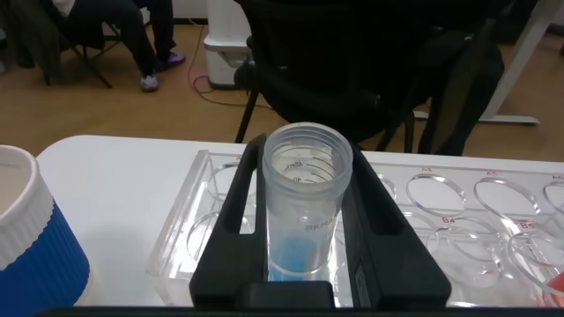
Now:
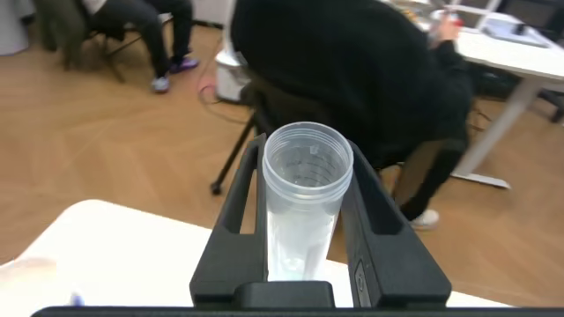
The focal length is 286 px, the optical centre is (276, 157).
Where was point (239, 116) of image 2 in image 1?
[238, 100]
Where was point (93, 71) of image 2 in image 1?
[77, 82]
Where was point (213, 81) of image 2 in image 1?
[204, 70]
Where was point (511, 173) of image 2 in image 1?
[536, 109]
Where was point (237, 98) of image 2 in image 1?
[233, 83]
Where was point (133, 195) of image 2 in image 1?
hidden
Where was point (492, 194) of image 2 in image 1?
[521, 132]
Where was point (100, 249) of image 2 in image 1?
[100, 184]
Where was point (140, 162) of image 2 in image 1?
hidden
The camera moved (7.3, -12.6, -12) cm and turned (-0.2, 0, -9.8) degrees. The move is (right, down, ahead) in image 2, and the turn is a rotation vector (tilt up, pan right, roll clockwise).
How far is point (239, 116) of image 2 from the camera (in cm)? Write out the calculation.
In image 1: (238, 100)
Lens distortion: small
With the camera's turn undone = (238, 100) rotated by (0.2, 0, 9.8) degrees = (248, 93)
Disparity in y = 93 − 116 = -23 px
Pixels from centre = 93 − 157 = -64 px
Depth = (focal length × move down − pixels from centre × move ahead) / disparity = (286 × (-12.6) − (-64) × (-12)) / (-23) = (-3603.6 − 768) / (-23) = -4371.6 / (-23) = 190.1 cm
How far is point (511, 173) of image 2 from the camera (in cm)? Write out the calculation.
In image 1: (536, 109)
Lens distortion: small
With the camera's turn undone = (536, 109) rotated by (0.2, 0, 9.8) degrees = (541, 153)
Disparity in x = 541 − 511 = 30 px
Pixels from centre = 541 − 276 = 265 px
Depth = (focal length × move right − pixels from centre × move ahead) / disparity = (286 × 7.3 − 265 × (-12)) / 30 = (2087.8 − (-3180)) / 30 = 5267.8 / 30 = 175.6 cm
